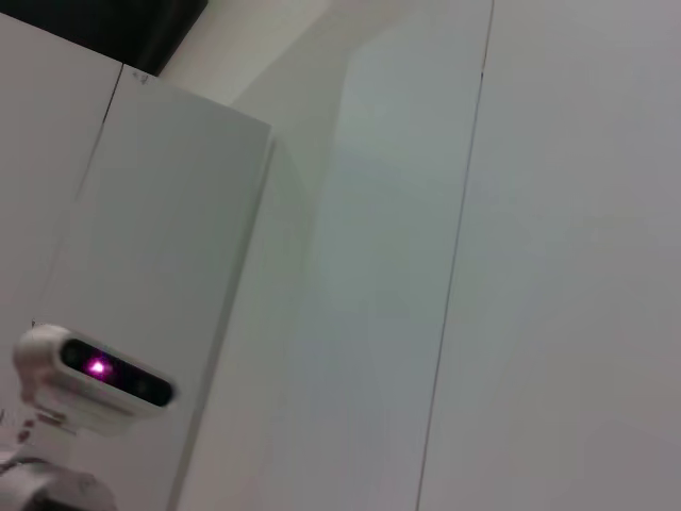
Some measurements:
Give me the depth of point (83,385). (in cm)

37.2

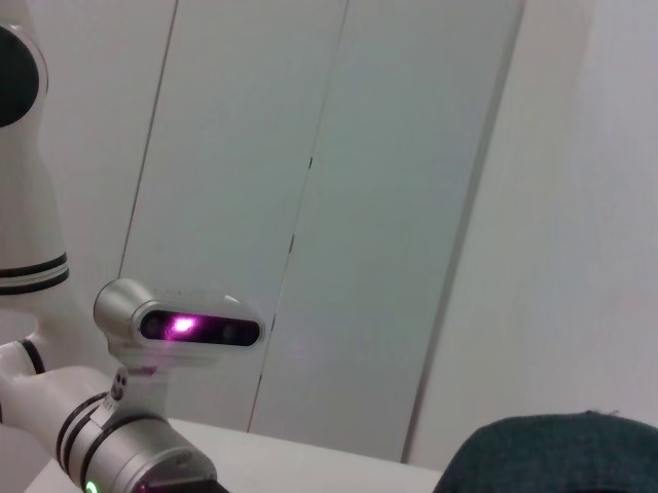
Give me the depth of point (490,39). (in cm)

107.4

